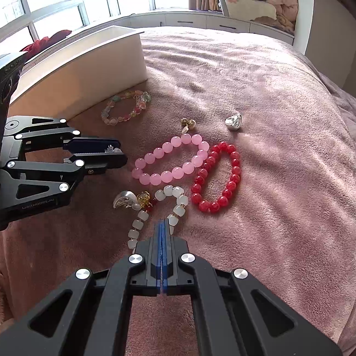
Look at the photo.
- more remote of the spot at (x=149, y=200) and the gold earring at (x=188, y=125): The gold earring at (x=188, y=125)
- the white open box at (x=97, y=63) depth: 0.183 meters
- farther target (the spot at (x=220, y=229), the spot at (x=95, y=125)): The spot at (x=95, y=125)
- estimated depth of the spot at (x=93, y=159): 0.135 meters
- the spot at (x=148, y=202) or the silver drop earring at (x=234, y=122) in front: The spot at (x=148, y=202)
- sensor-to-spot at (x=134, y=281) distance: 0.066 meters
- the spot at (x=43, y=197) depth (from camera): 0.084 meters
